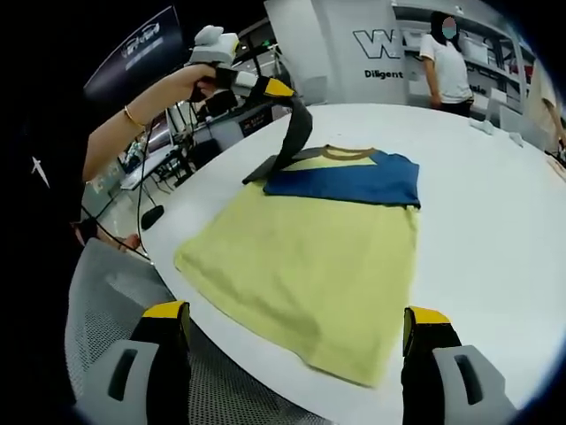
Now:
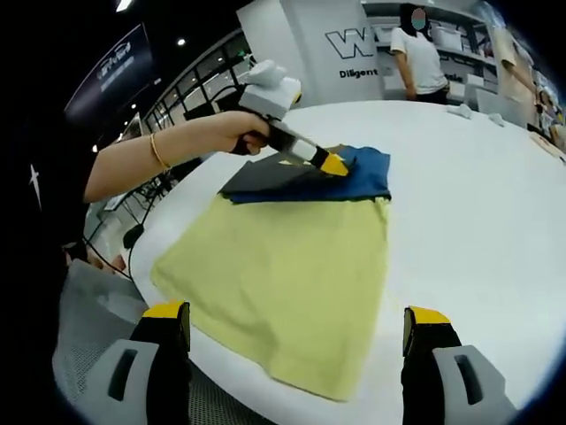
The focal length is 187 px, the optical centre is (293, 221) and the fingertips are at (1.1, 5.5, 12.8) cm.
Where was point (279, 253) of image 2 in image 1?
[314, 248]
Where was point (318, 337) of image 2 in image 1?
[355, 329]
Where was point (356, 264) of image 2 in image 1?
[389, 266]
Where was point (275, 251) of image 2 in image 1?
[309, 246]
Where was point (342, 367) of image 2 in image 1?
[375, 357]
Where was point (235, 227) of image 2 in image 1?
[266, 219]
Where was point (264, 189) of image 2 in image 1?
[294, 183]
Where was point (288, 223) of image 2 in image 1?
[322, 220]
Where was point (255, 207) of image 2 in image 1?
[285, 201]
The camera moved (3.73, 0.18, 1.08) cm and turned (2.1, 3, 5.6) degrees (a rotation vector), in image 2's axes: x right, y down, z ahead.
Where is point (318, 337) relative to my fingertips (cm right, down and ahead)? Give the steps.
In image 1: (355, 329)
Lens distortion: too large to triangulate
Estimated depth ≈ 13.9 cm
Right of the camera ≈ 2.2 cm
Down from the camera ≈ 10.1 cm
Offset = (right, down, depth) - fingertips = (2.2, 10.1, 13.9) - (1.1, 5.5, 12.8) = (1.1, 4.6, 1.1) cm
Between the fingers? no
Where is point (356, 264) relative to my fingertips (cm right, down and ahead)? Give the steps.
In image 1: (389, 266)
Lens distortion: too large to triangulate
Estimated depth ≈ 18.3 cm
Right of the camera ≈ 6.6 cm
Down from the camera ≈ 4.5 cm
Offset = (right, down, depth) - fingertips = (6.6, 4.5, 18.3) - (1.1, 5.5, 12.8) = (5.5, -1.0, 5.5) cm
Between the fingers? no
